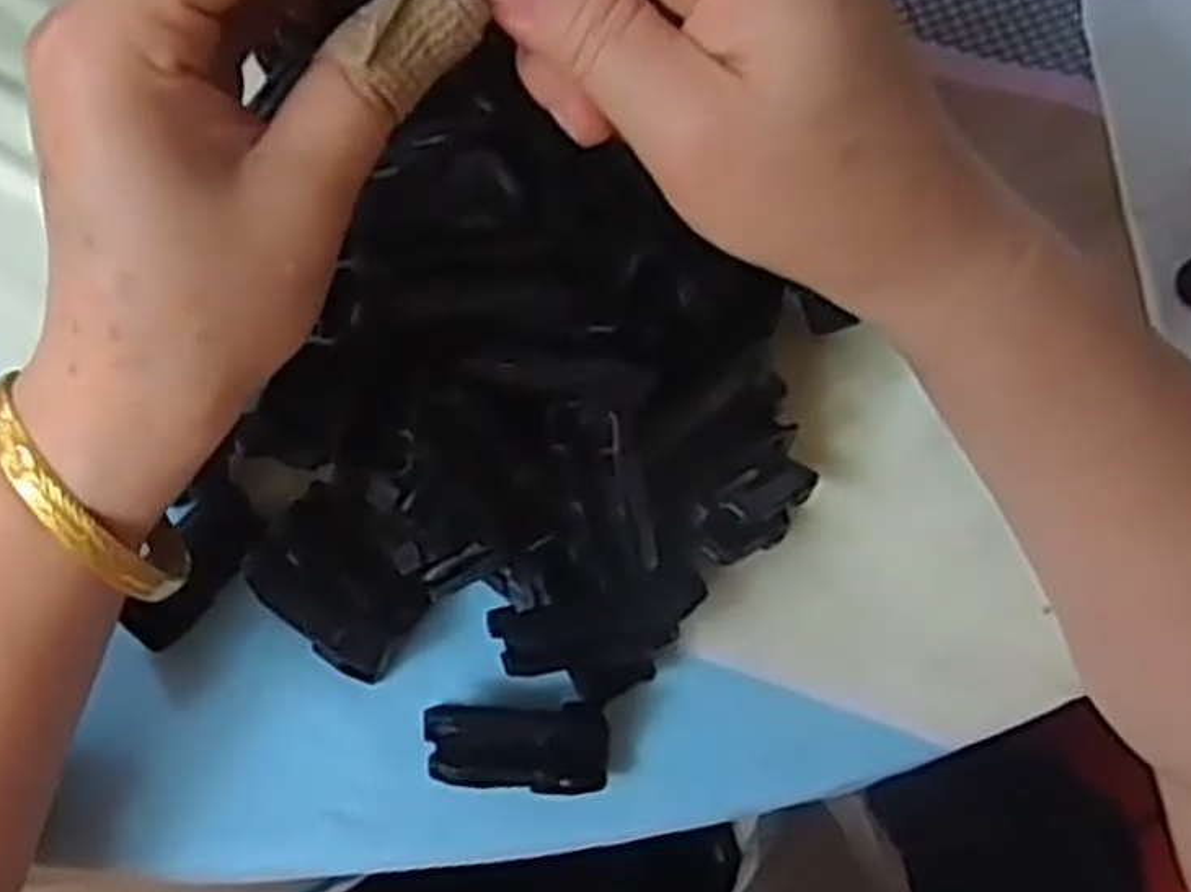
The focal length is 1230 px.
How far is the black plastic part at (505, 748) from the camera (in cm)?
31.9
